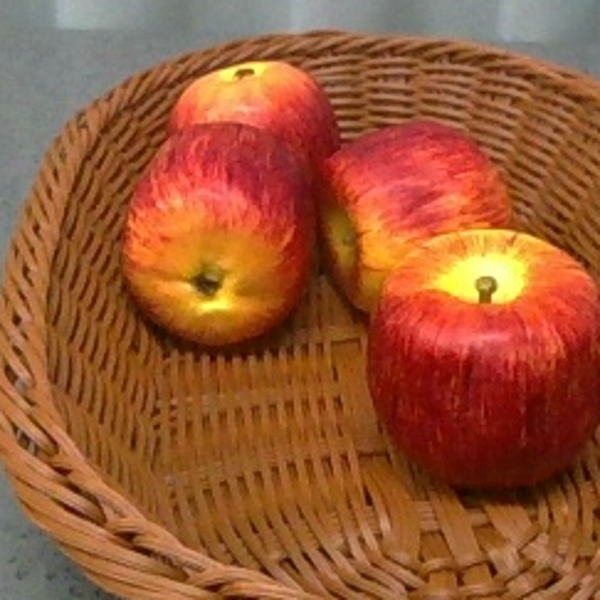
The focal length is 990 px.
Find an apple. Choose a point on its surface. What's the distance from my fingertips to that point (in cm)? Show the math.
Where the fingertips would meet: at (376, 430), depth: about 10.2 cm
Apple: at (492, 341), depth: about 24.5 cm
Ahead = object depth - fingertip depth = 24.5 - 10.2 = 14.3 cm
Right of the fingertips: about 4.1 cm
Down from the fingertips: about 0.8 cm
Total distance = sqrt(ahead^2 + right^2 + down^2) = sqrt(14.3^2 + 4.1^2 + 0.8^2) = 14.9 cm
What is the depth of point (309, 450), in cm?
29.5
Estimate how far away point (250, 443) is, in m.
0.30
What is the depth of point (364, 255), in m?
0.34
